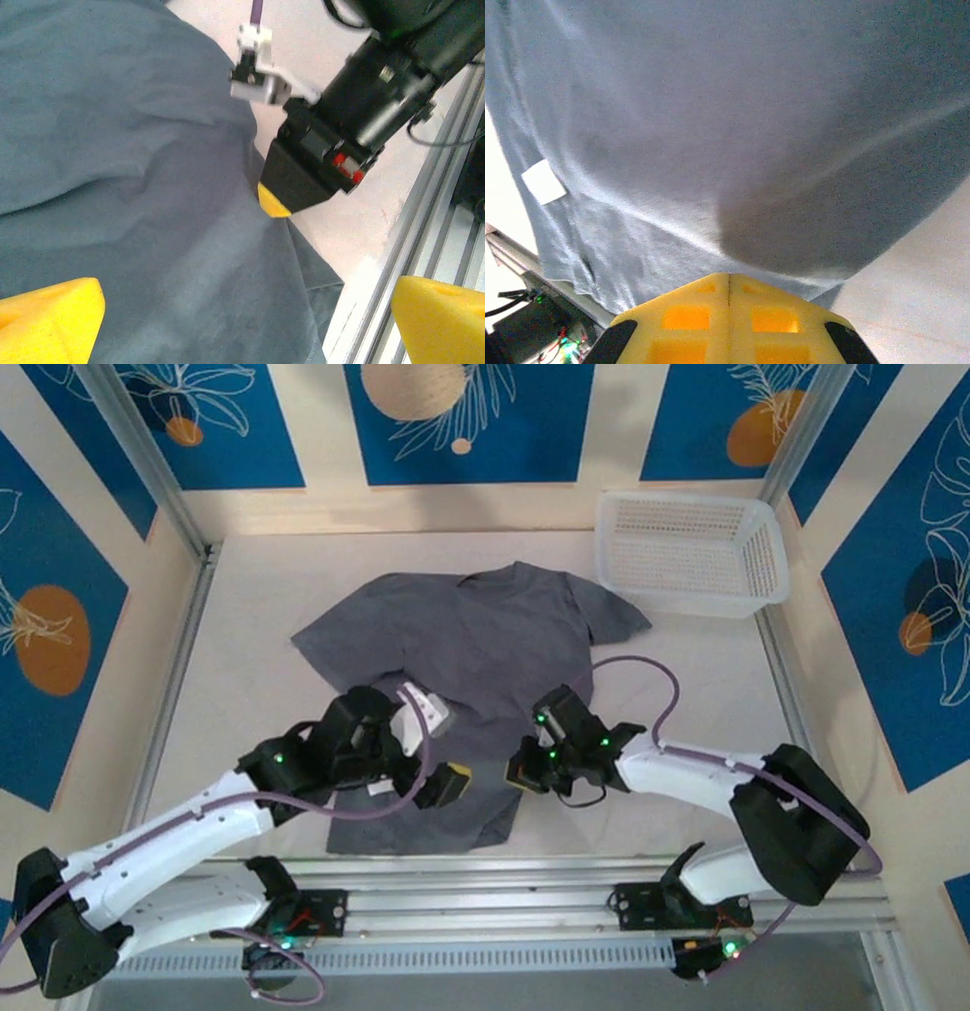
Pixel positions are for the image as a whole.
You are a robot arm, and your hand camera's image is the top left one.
Between the cloth located at (136, 189) and point (294, 44), the one more in the foreground is the cloth located at (136, 189).
Comparing how far point (350, 326) and the metal strip located at (424, 226) are from the camera, the farther is the metal strip located at (424, 226).
From the metal strip located at (424, 226) to the cloth located at (136, 189) it is 301mm.
